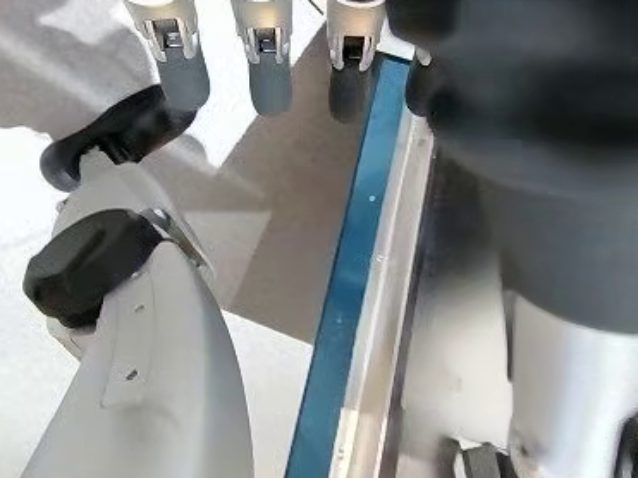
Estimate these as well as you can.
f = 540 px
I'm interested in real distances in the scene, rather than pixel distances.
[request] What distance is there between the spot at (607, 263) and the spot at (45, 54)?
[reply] roughly 661 millimetres
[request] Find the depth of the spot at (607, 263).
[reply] roughly 77 millimetres
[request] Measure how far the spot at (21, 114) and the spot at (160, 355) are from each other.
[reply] roughly 499 millimetres
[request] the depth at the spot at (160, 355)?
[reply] roughly 238 millimetres
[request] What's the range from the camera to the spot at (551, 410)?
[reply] roughly 105 millimetres
